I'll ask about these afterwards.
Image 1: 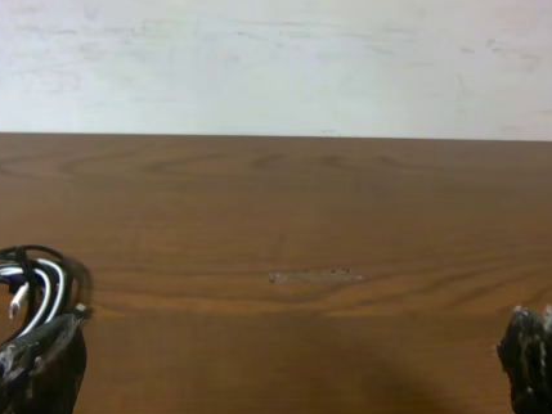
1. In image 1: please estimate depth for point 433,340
Around 30.4 cm.
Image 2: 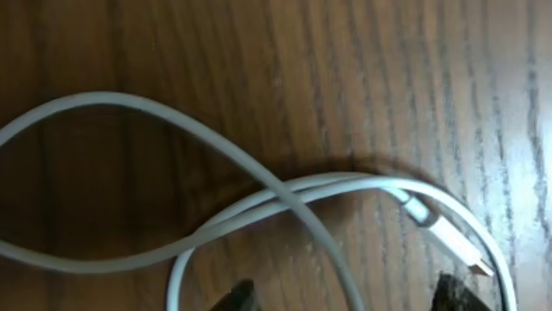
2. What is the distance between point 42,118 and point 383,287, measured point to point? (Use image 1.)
Around 52.5 cm.
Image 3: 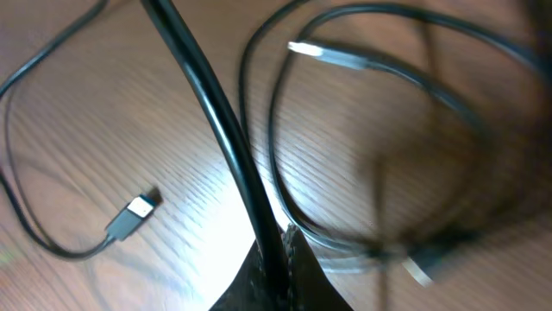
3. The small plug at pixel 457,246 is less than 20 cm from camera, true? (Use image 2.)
Yes.
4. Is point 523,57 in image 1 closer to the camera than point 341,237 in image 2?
No.
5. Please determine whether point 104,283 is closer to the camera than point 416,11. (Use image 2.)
No.
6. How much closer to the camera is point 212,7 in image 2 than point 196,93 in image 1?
47.0 cm.
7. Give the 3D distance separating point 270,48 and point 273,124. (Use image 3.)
Around 4.1 cm.
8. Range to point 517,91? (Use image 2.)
Around 11.0 cm.
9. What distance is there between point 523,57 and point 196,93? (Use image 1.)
Around 45.5 cm.
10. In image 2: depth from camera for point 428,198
Around 11.9 cm.
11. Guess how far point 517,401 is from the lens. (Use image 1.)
Around 8.8 cm.
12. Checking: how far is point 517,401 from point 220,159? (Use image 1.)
Around 48.9 cm.
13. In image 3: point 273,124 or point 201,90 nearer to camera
Point 201,90.
